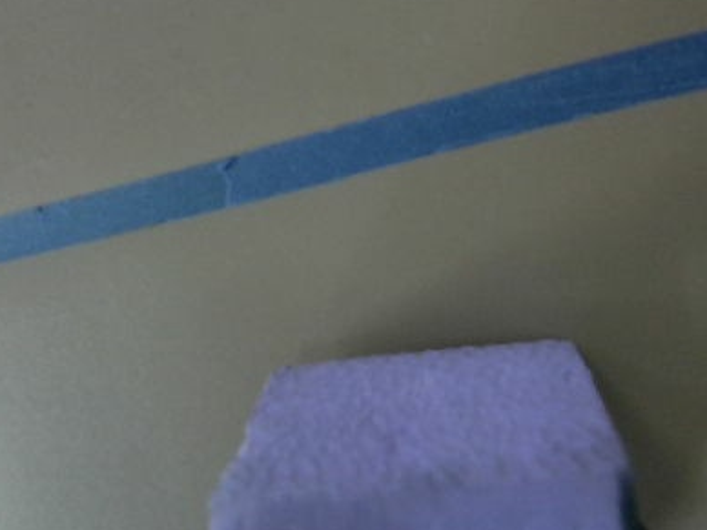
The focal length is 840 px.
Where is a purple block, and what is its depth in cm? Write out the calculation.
Pixel: (423, 521)
Edges: (212, 513), (629, 513)
Apparent span = 629 - 212 = 417 px
Physical span ~ 6.0 cm
Depth = focal length * physical span / apparent span = 840 * 6.0 / 417 = 12.1 cm
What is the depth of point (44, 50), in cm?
17.6
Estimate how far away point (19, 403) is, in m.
0.195
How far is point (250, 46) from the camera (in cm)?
16.7
